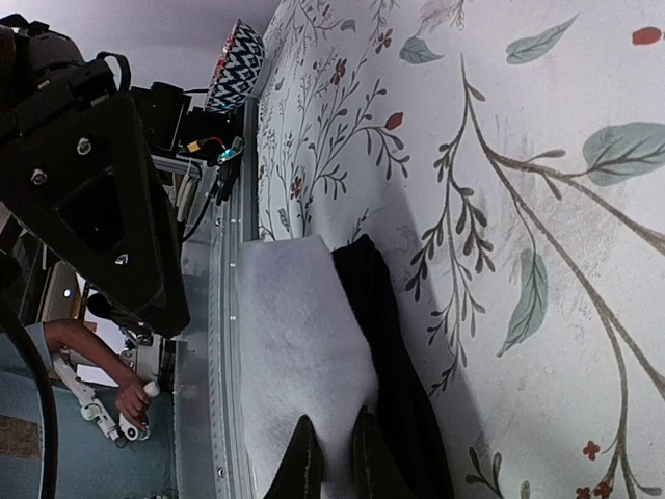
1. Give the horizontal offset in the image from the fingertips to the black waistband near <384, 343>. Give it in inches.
right: 0.6 in
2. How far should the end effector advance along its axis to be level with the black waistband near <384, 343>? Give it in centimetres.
2.4 cm
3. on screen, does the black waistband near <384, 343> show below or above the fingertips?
above
